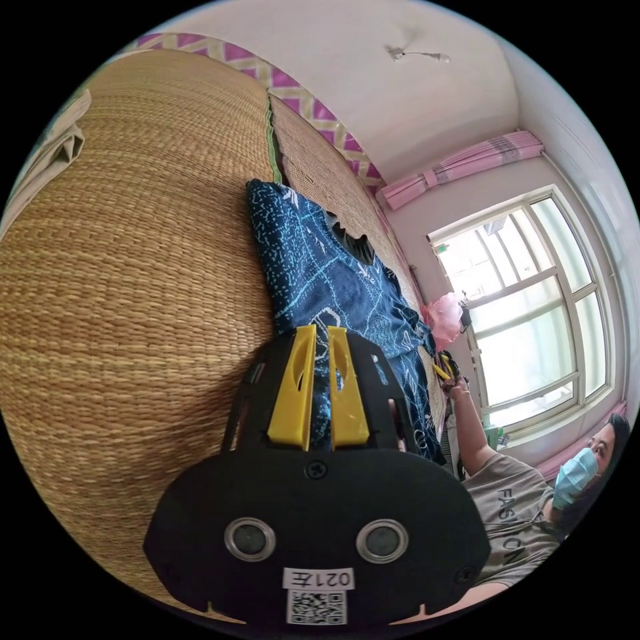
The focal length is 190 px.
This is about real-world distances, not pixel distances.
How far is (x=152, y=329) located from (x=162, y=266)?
0.04 m

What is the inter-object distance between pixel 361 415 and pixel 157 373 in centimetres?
10.0

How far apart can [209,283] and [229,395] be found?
74mm

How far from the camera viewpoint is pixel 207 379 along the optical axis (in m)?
0.10

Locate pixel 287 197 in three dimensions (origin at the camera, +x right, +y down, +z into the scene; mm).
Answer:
(-41, -158, 199)

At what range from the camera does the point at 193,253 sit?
10.6 cm

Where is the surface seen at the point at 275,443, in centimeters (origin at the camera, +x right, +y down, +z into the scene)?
(-1.7, 4.3, 6.1)

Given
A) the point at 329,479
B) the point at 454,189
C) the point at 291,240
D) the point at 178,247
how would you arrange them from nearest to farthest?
the point at 329,479 < the point at 178,247 < the point at 291,240 < the point at 454,189

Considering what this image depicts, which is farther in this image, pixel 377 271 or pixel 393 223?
pixel 393 223

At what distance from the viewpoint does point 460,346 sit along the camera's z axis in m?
1.32

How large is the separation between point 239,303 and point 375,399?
111 mm

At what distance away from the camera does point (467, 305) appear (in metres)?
1.38

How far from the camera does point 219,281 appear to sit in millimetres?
120

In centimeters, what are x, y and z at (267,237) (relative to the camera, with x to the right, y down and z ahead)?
(-4.9, -8.1, 15.9)

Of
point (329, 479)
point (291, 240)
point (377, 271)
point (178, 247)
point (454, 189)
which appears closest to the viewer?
point (329, 479)

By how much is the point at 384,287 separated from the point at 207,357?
460 millimetres

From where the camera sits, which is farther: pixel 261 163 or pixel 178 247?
pixel 261 163

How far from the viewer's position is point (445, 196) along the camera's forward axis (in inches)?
51.92

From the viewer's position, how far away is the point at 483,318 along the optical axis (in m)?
1.31

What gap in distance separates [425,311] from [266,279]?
1.21 metres

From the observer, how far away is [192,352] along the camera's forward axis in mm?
93

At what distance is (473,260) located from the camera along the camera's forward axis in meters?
1.38
